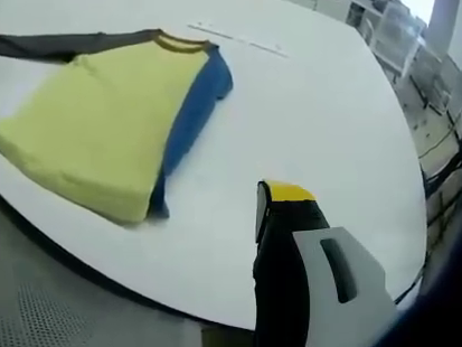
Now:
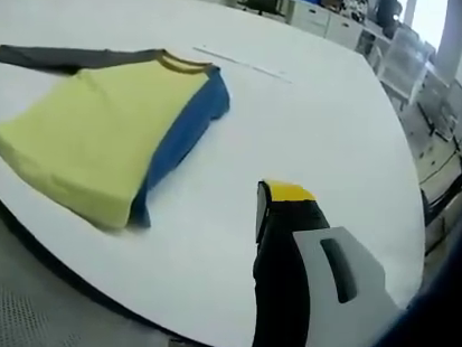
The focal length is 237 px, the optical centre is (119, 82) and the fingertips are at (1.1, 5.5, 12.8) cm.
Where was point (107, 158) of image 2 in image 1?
[117, 148]
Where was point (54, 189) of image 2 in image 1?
[65, 187]
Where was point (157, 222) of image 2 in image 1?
[175, 211]
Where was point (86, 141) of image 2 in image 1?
[92, 132]
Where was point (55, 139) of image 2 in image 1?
[59, 132]
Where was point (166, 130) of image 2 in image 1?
[175, 114]
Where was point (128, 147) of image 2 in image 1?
[136, 134]
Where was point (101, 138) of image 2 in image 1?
[107, 127]
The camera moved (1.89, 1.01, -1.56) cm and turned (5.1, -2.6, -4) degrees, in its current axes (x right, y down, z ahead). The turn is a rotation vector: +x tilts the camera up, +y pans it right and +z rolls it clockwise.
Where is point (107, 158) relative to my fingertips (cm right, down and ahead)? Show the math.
In image 1: (117, 148)
Lens distortion: small
With the camera's turn undone = (117, 148) rotated by (-5.1, 2.6, 4) degrees = (122, 171)
Disparity in x = 122 - 107 = 15 px
Pixels from centre = 122 - 119 = 3 px
Depth = (focal length · move right - pixels from centre · move ahead) / disparity = (237 · 1.89 - 3 · (-1.56)) / 15 = (447.93 - (-4.68)) / 15 = 452.61 / 15 = 30.2 cm
Right of the camera ≈ -1.5 cm
Down from the camera ≈ 10.1 cm
From the fingertips = (right, down, depth) - fingertips = (-1.5, 10.1, 30.2) - (1.1, 5.5, 12.8) = (-2.6, 4.6, 17.4) cm
Between the fingers? no
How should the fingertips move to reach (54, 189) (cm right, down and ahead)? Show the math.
In image 1: (65, 187)
Lens distortion: too large to triangulate
Depth by eye ≈ 26.3 cm
Right of the camera ≈ -8.0 cm
Down from the camera ≈ 13.2 cm
From the fingertips = (right, down, depth) - fingertips = (-8.0, 13.2, 26.3) - (1.1, 5.5, 12.8) = (-9.1, 7.7, 13.5) cm
Between the fingers? no
